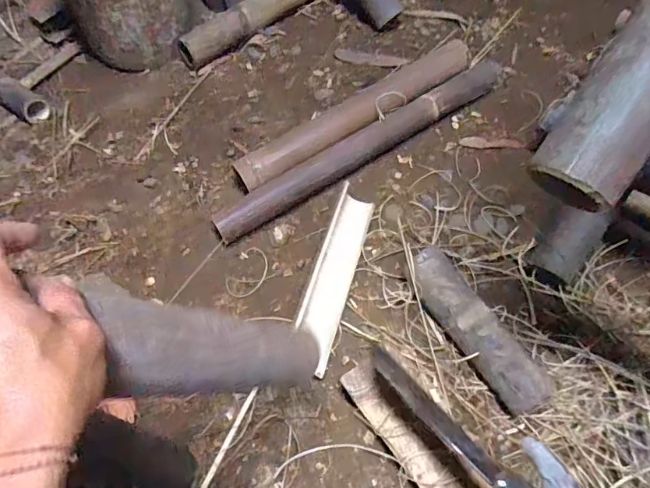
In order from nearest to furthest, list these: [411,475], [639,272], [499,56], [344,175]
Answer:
[411,475] < [639,272] < [344,175] < [499,56]

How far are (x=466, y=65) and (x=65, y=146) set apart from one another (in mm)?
900

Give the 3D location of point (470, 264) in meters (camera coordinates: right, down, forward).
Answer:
(0.254, 0.036, 0.798)

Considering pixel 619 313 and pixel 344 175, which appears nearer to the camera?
pixel 619 313

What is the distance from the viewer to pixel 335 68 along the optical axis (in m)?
1.088

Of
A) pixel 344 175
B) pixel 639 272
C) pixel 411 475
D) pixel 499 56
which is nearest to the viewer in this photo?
pixel 411 475

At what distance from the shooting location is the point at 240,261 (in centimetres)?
84.4

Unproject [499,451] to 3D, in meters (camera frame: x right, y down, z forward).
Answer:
(0.245, 0.291, 0.642)

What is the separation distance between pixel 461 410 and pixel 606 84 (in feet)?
1.614

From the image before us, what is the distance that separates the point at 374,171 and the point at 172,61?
0.605m

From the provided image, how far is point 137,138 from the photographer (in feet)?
3.414

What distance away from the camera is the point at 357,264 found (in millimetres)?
801

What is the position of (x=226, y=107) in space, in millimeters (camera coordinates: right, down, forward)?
(-231, -319, 1073)

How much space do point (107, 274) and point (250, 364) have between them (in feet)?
1.741

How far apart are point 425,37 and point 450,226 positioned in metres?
0.554

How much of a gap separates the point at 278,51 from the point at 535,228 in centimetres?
74.6

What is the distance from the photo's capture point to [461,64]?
0.963 metres

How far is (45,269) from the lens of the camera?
86.2cm

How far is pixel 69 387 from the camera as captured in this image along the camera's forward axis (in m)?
0.208

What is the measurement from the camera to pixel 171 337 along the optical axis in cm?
34.3

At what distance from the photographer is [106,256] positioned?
870mm

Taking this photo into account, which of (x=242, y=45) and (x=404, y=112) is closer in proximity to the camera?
(x=404, y=112)

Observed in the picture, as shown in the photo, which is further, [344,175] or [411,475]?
[344,175]
